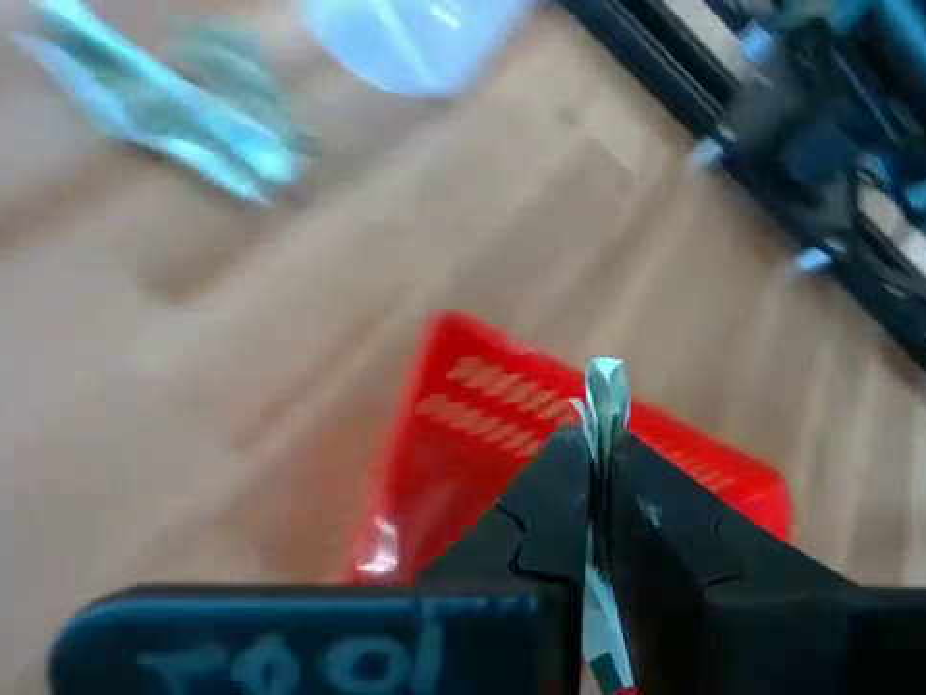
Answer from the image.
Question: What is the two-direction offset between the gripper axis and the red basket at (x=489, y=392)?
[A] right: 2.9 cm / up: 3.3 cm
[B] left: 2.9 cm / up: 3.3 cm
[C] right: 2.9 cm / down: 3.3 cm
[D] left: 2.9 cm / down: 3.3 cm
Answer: [D]

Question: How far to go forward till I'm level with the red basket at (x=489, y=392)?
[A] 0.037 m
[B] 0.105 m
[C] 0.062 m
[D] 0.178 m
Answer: [B]

